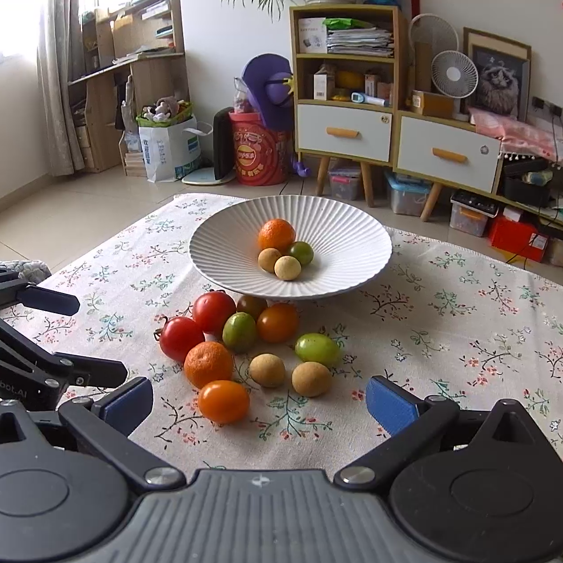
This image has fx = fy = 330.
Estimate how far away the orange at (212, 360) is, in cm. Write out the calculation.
Actual size: about 3.6 cm
Opposite edges: (183, 370), (231, 355)
Size in the image = sqrt((231 - 183)^2 + (370 - 355)^2) = 50 px
Depth = focal length * actual size / size in the image = 330 * 3.6 / 50 = 23.8 cm
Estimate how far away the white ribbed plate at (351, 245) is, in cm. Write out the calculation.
Actual size: about 19.9 cm
Opposite edges: (190, 244), (391, 250)
Size in the image = sqrt((391 - 190)^2 + (250 - 244)^2) = 201 px
Depth = focal length * actual size / size in the image = 330 * 19.9 / 201 = 32.7 cm
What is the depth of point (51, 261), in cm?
107.3
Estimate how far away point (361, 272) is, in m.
0.286
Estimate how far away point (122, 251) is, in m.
0.412
